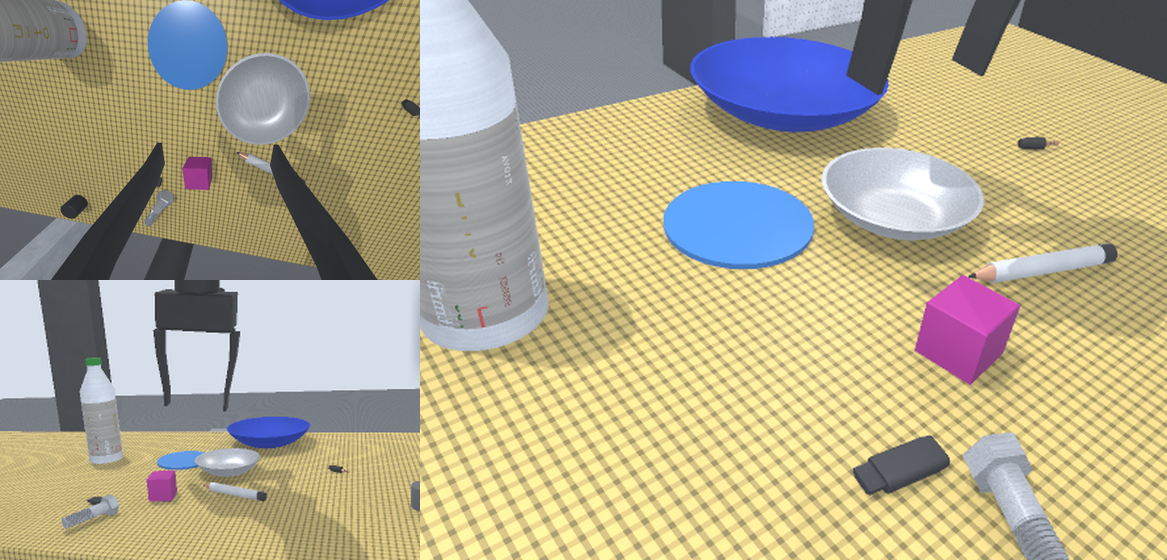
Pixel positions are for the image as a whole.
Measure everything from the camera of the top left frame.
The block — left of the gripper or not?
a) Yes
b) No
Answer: a) Yes
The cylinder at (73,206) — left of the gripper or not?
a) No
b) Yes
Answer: b) Yes
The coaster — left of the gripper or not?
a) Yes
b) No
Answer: a) Yes
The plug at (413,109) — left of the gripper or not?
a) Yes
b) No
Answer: b) No
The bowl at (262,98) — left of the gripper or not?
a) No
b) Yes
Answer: a) No
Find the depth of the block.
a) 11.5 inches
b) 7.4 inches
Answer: a) 11.5 inches
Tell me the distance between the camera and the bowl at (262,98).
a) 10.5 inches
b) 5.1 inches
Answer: a) 10.5 inches
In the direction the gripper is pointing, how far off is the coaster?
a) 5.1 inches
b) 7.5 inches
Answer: a) 5.1 inches
